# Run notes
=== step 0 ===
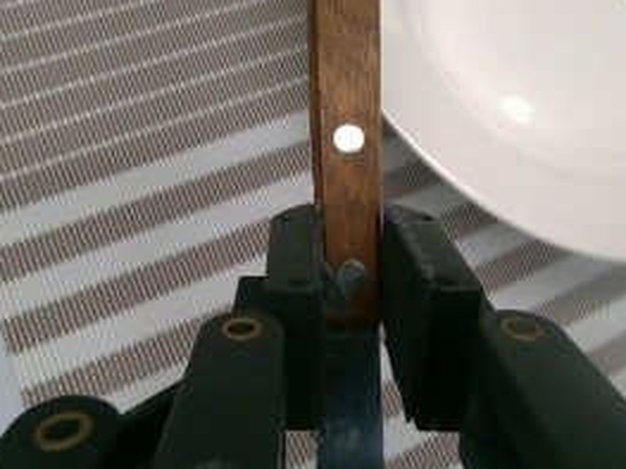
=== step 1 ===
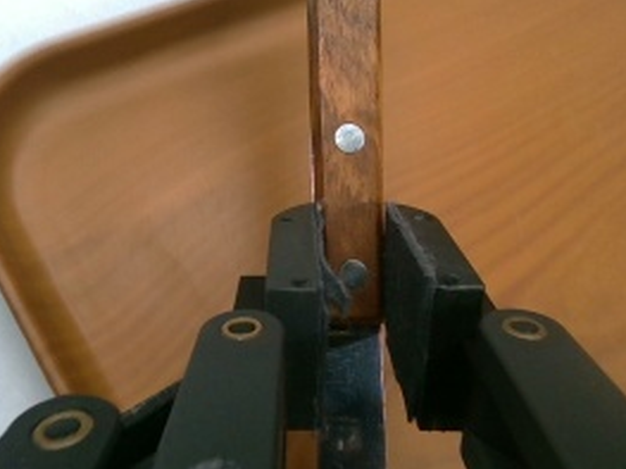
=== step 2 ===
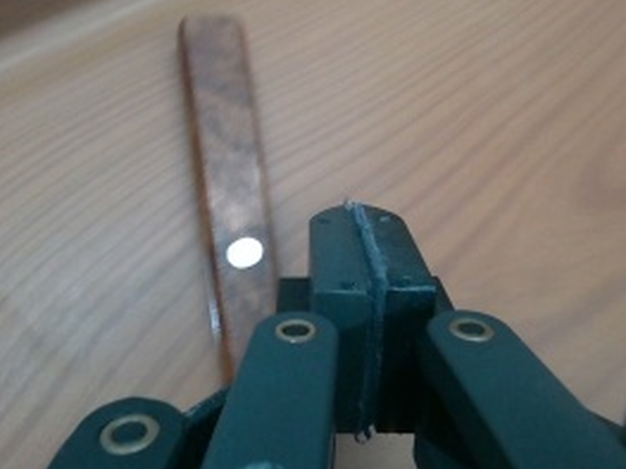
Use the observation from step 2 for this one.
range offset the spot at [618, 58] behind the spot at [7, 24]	0.051 meters
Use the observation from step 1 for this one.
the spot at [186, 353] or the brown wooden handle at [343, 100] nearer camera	the brown wooden handle at [343, 100]
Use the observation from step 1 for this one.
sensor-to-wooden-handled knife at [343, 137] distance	0.099 meters
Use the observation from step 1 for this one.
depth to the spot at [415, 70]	0.162 meters
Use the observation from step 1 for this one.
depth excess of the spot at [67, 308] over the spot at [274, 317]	0.042 meters
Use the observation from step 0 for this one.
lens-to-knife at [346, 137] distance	0.090 meters
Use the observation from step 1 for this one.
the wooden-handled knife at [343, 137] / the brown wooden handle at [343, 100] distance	0.007 meters
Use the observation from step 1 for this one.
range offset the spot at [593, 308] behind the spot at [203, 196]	0.023 meters
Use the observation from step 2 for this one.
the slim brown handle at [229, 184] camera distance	0.118 meters
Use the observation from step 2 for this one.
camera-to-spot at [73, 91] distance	0.118 meters
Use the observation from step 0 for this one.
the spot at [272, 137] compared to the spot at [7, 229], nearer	the spot at [7, 229]
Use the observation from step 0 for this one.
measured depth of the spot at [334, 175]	0.091 meters
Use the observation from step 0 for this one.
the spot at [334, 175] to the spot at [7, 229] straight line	0.130 meters
